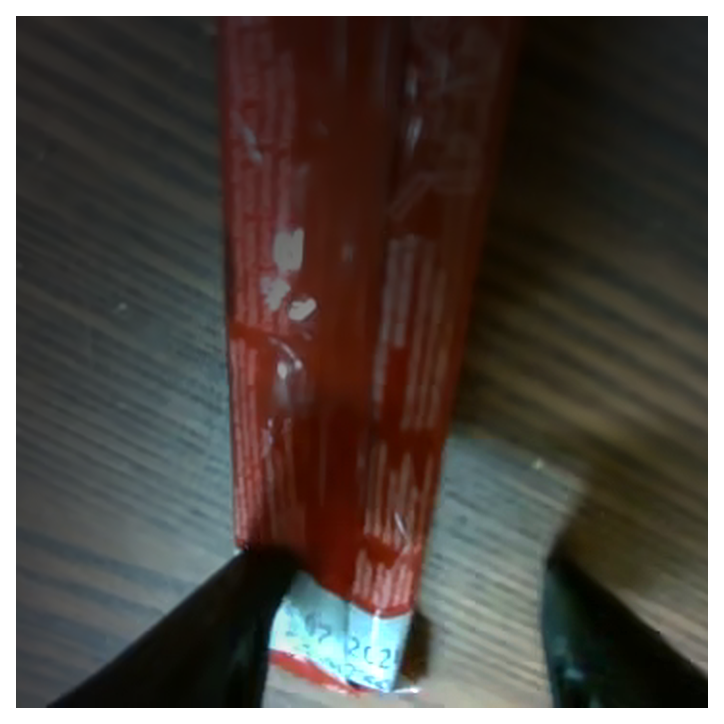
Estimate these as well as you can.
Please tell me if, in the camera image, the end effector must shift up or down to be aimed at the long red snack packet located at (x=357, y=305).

up

